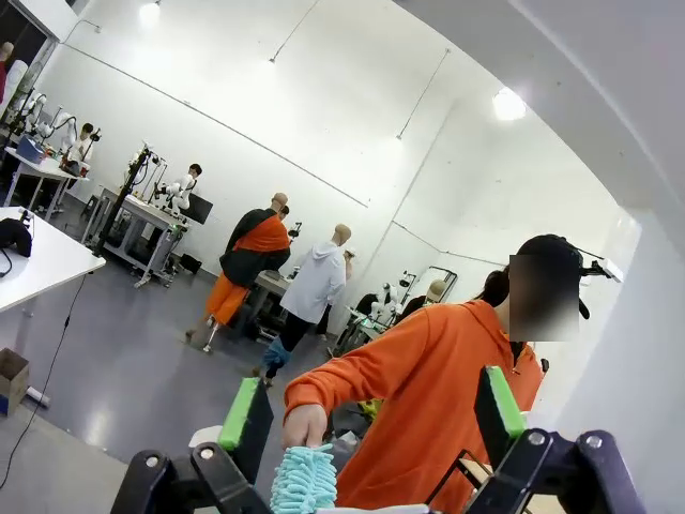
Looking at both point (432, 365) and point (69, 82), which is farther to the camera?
point (69, 82)

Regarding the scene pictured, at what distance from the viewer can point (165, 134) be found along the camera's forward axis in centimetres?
553.5

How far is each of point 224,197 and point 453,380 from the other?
220.57 inches

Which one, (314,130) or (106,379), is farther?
(314,130)

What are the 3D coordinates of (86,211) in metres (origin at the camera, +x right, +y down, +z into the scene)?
(-3.943, -0.792, 5.003)

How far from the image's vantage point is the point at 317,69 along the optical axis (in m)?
5.717

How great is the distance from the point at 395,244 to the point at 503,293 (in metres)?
5.489

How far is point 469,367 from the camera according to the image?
2.681 ft

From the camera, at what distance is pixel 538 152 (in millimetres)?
5182

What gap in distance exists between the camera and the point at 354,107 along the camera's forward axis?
5917mm

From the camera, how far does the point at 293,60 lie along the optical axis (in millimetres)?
5641

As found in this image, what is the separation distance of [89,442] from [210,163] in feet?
16.301

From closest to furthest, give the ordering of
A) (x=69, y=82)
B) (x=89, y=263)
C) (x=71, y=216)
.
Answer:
(x=89, y=263) < (x=71, y=216) < (x=69, y=82)

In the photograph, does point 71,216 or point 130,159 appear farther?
point 130,159

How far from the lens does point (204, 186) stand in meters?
5.763

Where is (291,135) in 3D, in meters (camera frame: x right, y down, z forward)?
(-0.809, -2.011, 5.851)

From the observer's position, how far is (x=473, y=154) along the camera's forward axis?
20.946ft

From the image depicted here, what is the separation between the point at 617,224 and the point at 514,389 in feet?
6.315

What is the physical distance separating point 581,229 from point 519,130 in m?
2.823

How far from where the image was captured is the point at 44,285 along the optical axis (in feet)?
3.273

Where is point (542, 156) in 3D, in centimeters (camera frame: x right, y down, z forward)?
(295.1, -157.4, 507.9)

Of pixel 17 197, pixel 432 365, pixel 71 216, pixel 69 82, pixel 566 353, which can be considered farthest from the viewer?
pixel 69 82

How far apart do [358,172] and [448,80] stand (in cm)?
234.0
